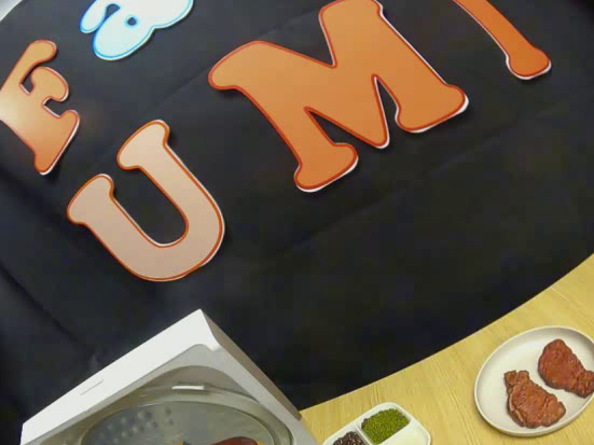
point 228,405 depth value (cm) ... 20.2
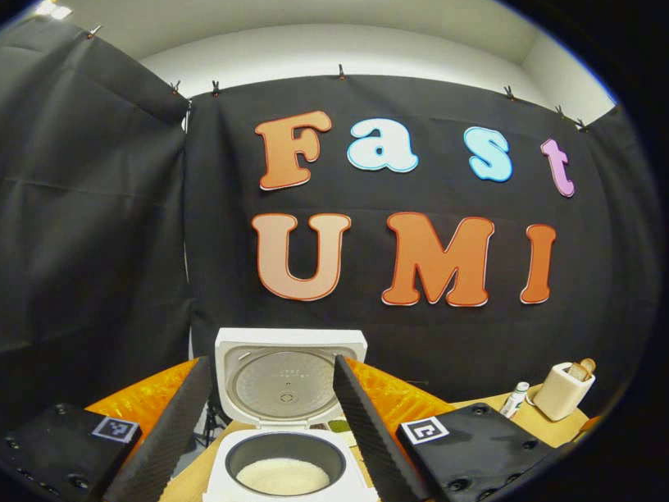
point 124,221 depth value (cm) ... 55.9
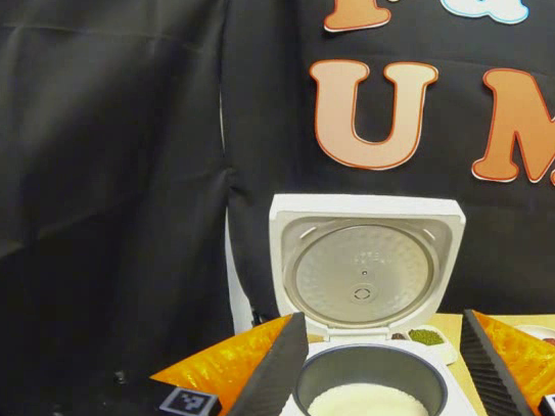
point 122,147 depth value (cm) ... 64.1
